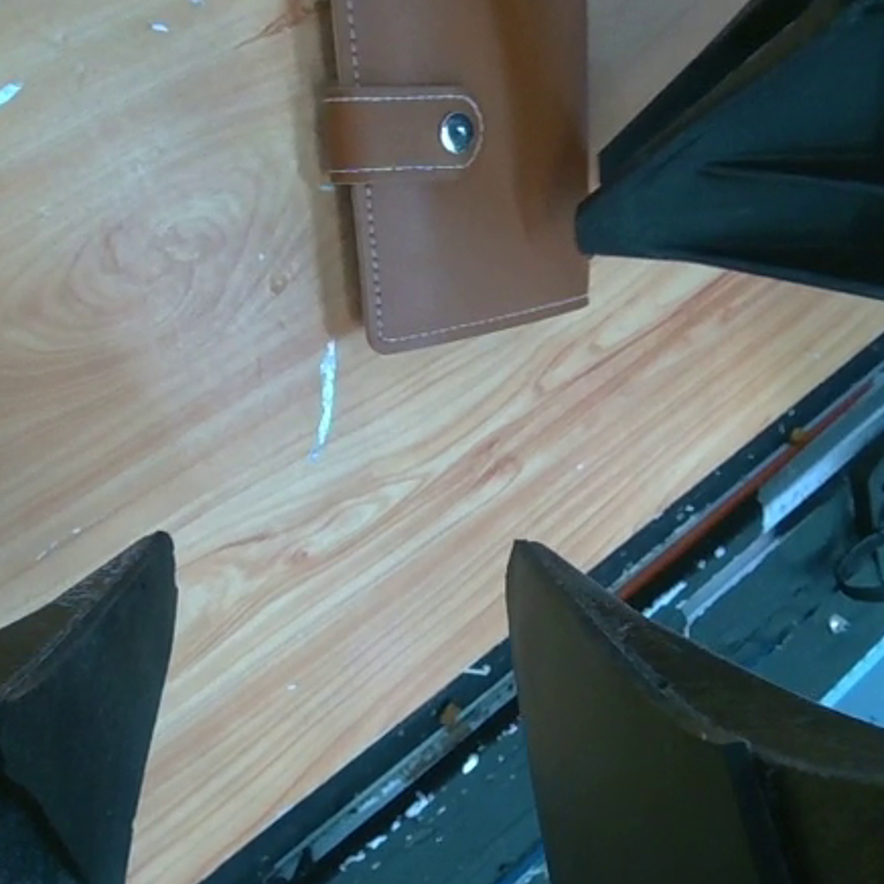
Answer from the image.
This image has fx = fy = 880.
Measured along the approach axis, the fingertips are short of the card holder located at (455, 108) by 12.3 centimeters.
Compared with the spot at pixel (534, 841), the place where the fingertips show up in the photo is higher.
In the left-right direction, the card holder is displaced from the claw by 2.7 centimeters to the right.
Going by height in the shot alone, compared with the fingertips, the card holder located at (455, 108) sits higher.
